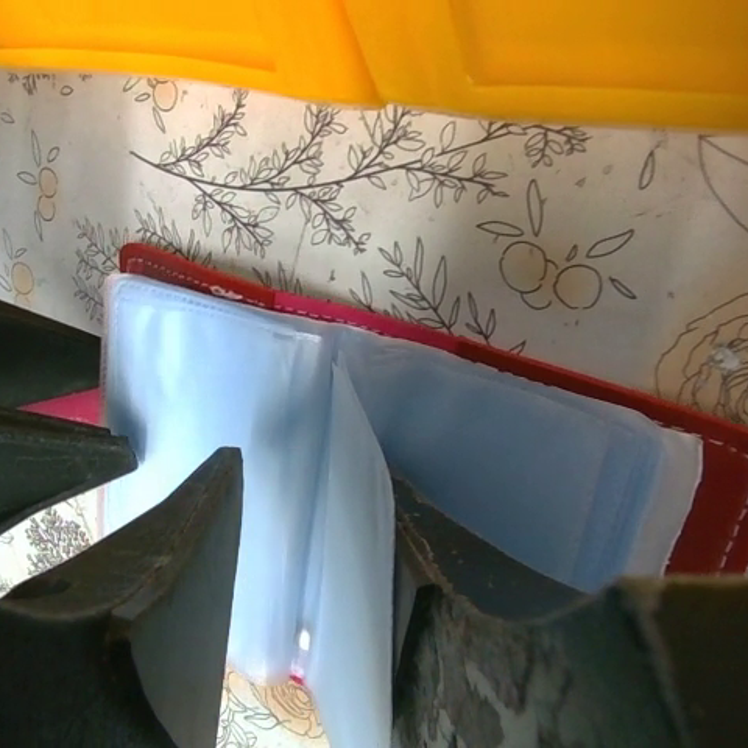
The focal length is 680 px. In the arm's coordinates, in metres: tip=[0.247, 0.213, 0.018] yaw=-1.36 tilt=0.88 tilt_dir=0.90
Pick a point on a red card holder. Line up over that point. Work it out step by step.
Red card holder: pixel (747, 466)
Going straight down, the gripper lands at: (311, 458)
Offset right in the image ≈ 0.082 m
Offset up in the image ≈ 0.013 m
Image right, in the arm's axes = (cos(yaw), sin(yaw)) = (cos(-1.36), sin(-1.36)) = (0.209, -0.978)
Image up, in the arm's axes = (-sin(yaw), cos(yaw)) = (0.978, 0.209)
Move = offset right × image right + offset up × image up = 0.082 × (0.209, -0.978) + 0.013 × (0.978, 0.209) = (0.030, -0.077) m
New position = tip + move = (0.247, 0.213) + (0.030, -0.077) = (0.277, 0.136) m
Distance to move = √(0.030² + (-0.077)²) = 0.083 m
Lined up to begin with (within 0.02 m)? 0.083 ≥ 0.02, so no
